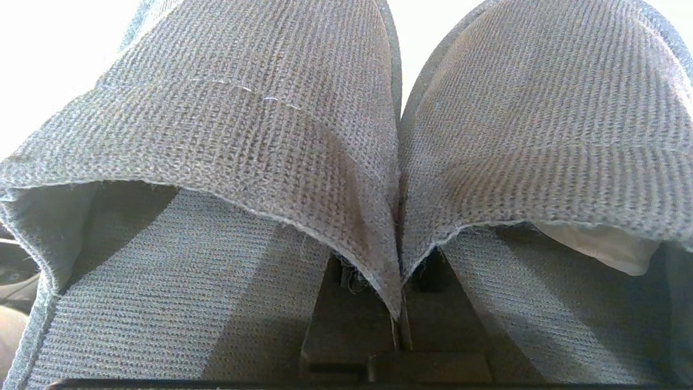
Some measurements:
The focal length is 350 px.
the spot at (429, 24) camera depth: 373 millimeters
